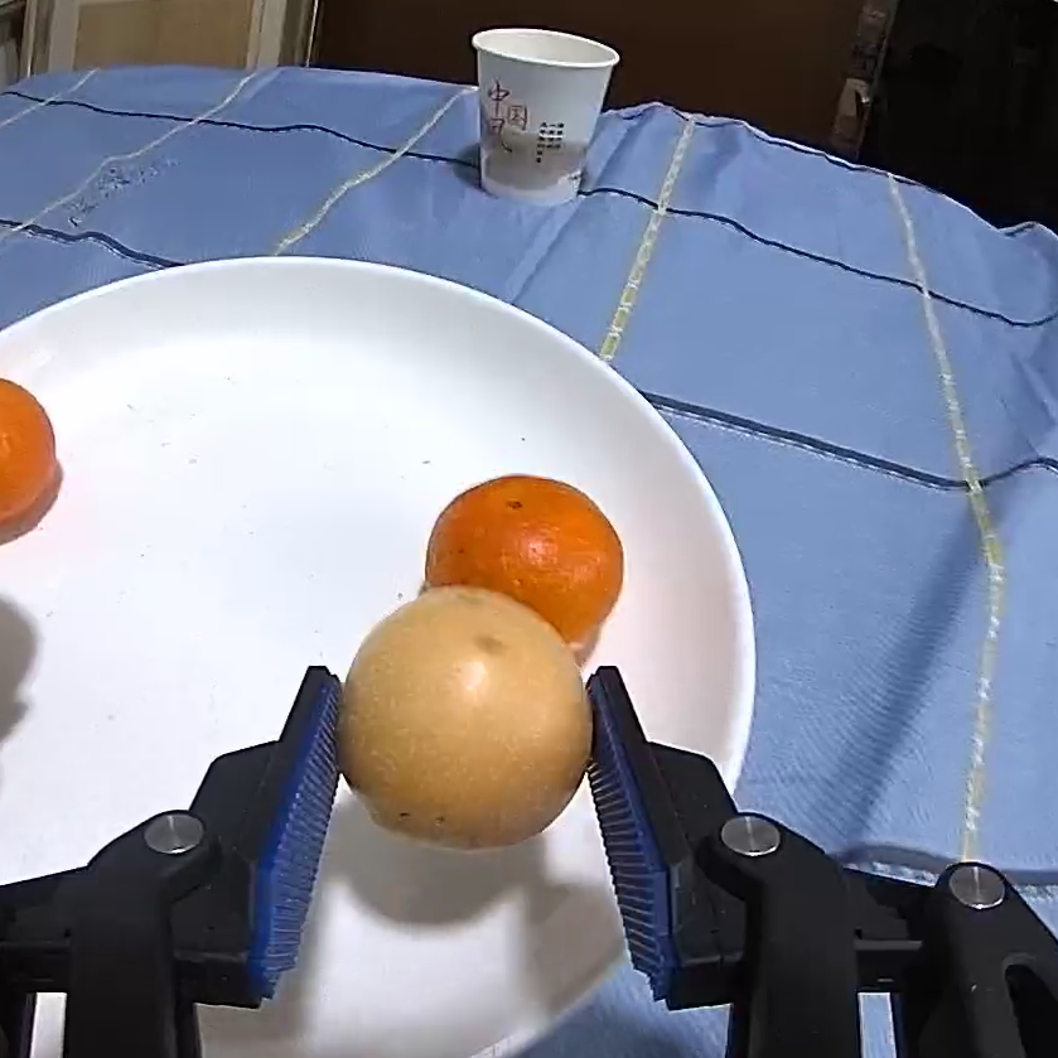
The paper cup vs the plain yellow-orange fruit at (x=464, y=734): smaller in real life is the plain yellow-orange fruit.
The plain yellow-orange fruit at (x=464, y=734) is the target; the vertical direction the white plate at (x=269, y=433) needs to travel in the image is down.
The horizontal direction the white plate at (x=269, y=433) must move in the image to reach the plain yellow-orange fruit at (x=464, y=734) is right.
Since the paper cup won't move, the white plate at (x=269, y=433) must go to the right in the image to meet it.
